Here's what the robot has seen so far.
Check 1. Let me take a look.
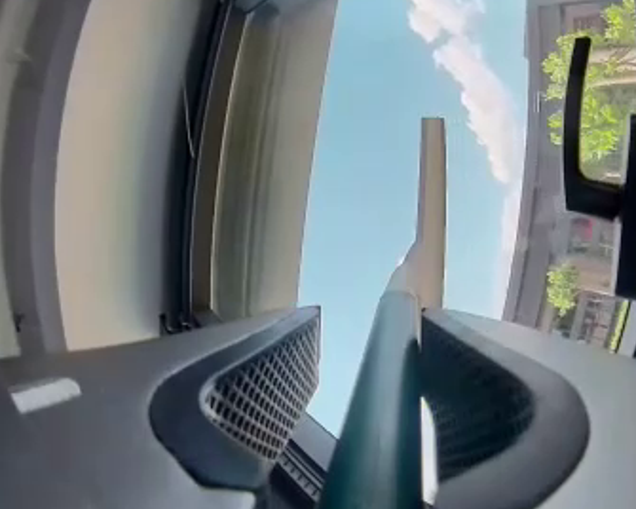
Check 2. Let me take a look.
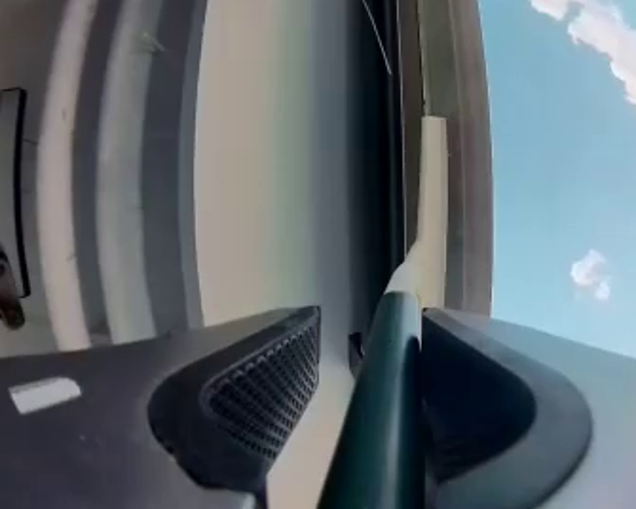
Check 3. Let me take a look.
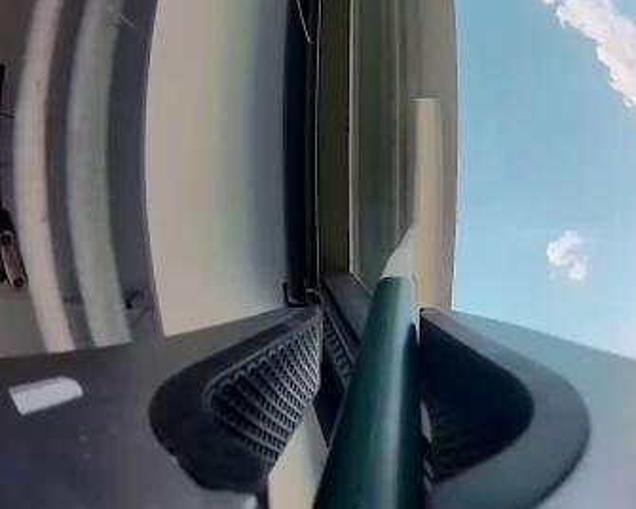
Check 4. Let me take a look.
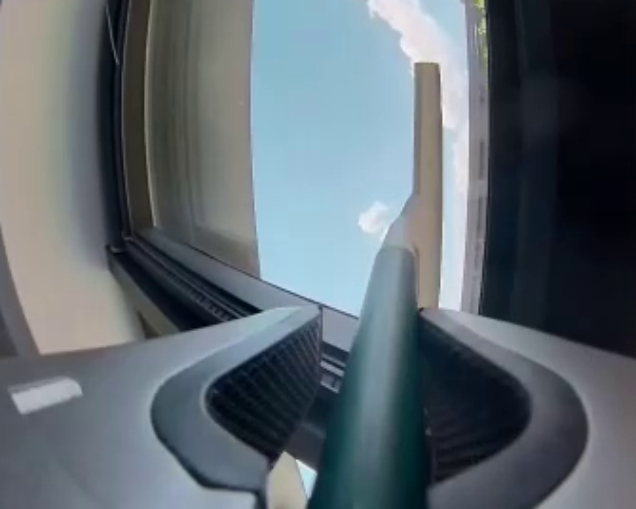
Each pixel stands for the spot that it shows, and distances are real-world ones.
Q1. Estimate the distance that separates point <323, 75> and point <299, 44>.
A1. About 0.075 metres.

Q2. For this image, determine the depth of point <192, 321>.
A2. About 0.411 metres.

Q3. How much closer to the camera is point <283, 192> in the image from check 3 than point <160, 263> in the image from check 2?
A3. 0.127 metres.

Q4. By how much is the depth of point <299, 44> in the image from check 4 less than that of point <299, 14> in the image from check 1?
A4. 0.100 metres.

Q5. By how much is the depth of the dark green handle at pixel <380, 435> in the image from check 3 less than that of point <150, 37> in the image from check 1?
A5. 0.435 metres.

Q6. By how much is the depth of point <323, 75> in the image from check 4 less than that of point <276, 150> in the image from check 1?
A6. 0.244 metres.

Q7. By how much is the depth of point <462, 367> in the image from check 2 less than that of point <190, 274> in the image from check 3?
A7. 0.459 metres.

